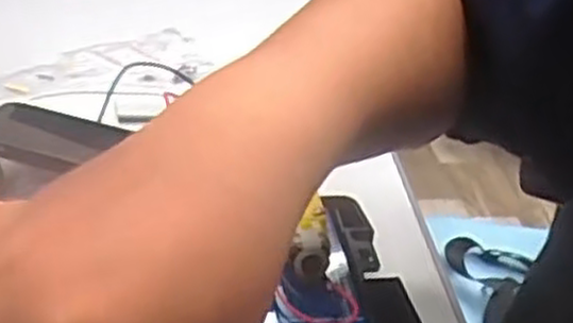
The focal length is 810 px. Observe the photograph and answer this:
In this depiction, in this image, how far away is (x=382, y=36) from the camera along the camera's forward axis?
30.0 cm

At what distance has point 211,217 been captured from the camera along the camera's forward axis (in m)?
0.21

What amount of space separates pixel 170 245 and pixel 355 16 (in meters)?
0.15

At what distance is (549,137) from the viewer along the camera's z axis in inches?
12.68

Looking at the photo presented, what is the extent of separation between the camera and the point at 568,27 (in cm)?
29.3

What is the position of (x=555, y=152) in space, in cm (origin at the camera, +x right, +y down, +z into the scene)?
(10.4, -0.4, 32.7)

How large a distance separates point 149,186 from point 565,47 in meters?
0.17

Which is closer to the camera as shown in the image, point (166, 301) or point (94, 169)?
point (166, 301)

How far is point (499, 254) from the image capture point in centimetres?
96.7

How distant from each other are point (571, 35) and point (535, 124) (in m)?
0.04

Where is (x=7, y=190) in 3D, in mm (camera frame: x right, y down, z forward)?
(-173, 18, 491)

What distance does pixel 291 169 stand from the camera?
23.1 centimetres

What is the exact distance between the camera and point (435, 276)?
0.43 m

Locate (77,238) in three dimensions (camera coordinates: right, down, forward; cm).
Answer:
(-5.3, 2.0, 20.2)

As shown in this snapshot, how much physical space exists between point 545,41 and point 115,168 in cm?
16.7

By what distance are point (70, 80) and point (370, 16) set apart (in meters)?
0.41

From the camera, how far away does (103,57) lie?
72.1 cm

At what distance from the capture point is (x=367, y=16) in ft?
1.03
